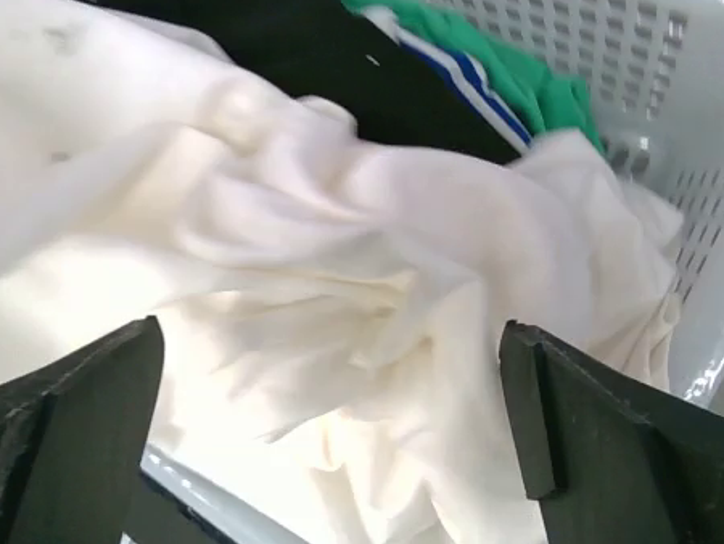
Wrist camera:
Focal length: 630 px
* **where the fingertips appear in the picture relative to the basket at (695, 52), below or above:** below
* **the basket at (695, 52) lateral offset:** right 4.9 inches
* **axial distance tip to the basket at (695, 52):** 4.4 inches
